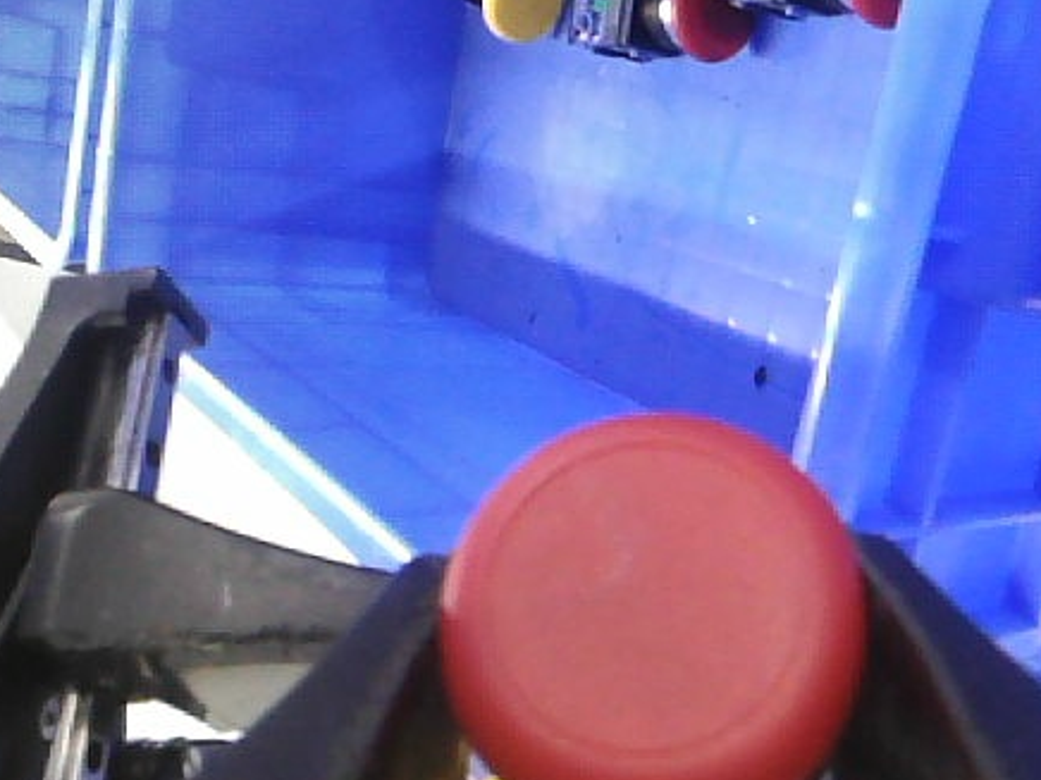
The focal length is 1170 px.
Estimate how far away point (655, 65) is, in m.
0.465
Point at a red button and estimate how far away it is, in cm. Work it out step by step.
Pixel: (657, 602)
Opposite edges: (442, 629), (863, 629)
Size in pixels = 863 − 442 = 421 px
Actual size ≈ 3.5 cm
Depth = focal length × actual size / size in pixels = 1170 × 3.5 / 421 = 9.7 cm
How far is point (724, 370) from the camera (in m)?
0.418
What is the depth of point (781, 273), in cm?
40.3
